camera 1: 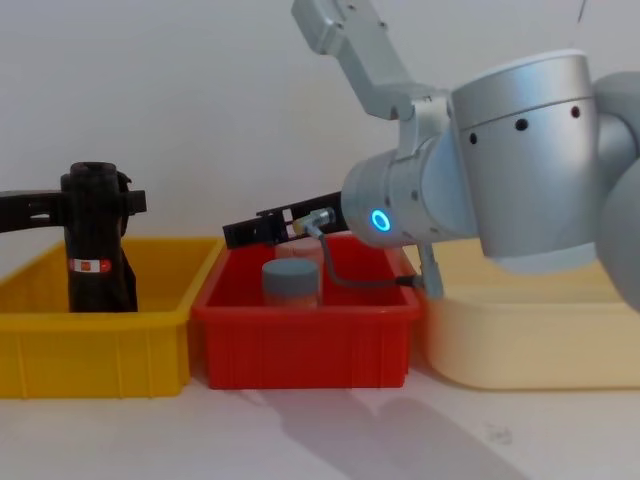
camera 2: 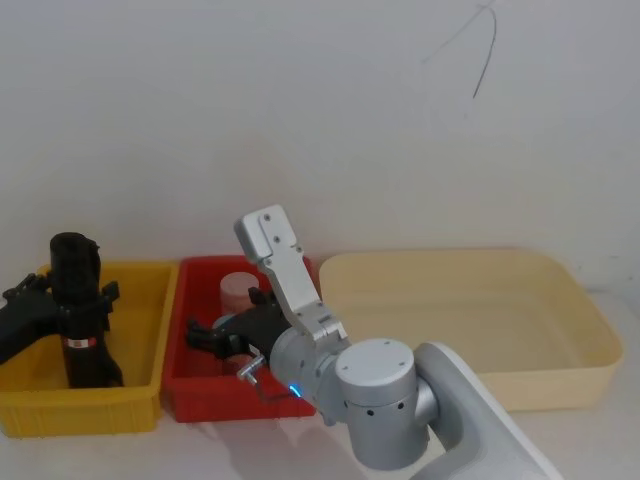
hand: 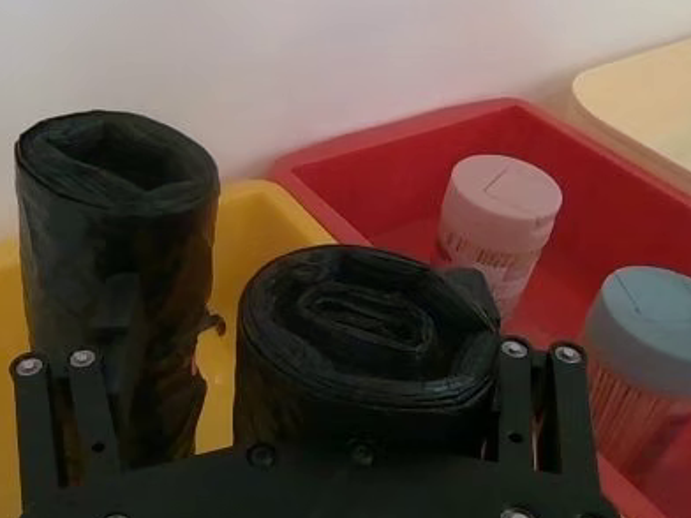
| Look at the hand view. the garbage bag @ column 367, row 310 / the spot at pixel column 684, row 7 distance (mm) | 488 |
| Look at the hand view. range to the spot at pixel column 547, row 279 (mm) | 419 |
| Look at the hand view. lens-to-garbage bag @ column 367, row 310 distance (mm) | 150 |
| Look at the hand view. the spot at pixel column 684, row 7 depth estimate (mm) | 525 |
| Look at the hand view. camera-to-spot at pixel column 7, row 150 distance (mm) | 249 |
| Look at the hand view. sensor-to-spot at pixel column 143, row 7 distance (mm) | 252 |
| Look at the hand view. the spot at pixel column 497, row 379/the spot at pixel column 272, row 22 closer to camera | spot at pixel column 497, row 379 |
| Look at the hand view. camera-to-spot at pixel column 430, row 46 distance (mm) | 373 |
